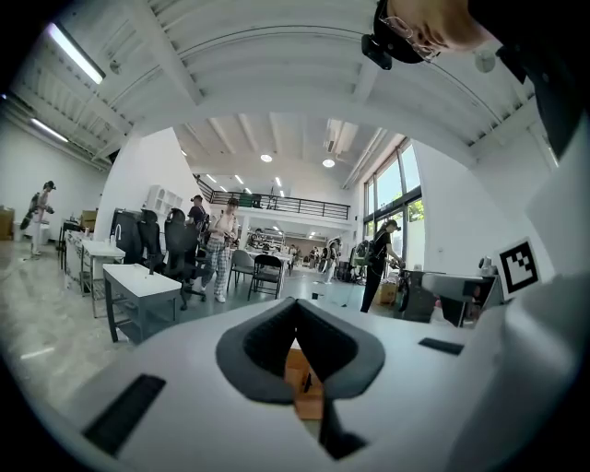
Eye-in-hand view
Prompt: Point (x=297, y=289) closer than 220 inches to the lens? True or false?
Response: true

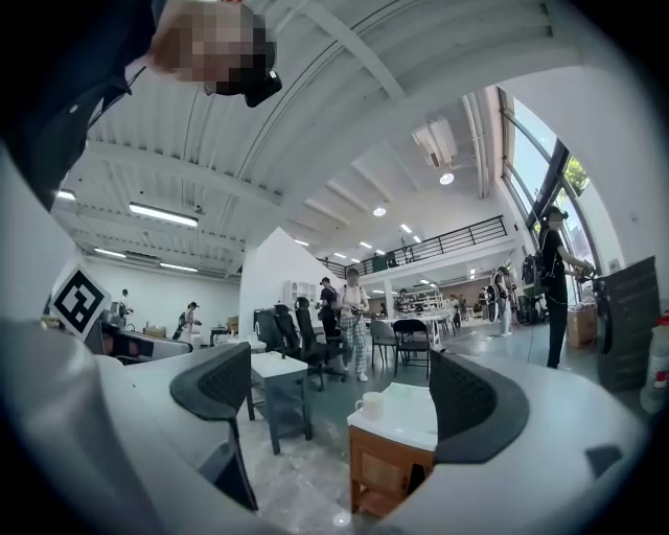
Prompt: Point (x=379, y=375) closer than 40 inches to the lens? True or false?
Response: false

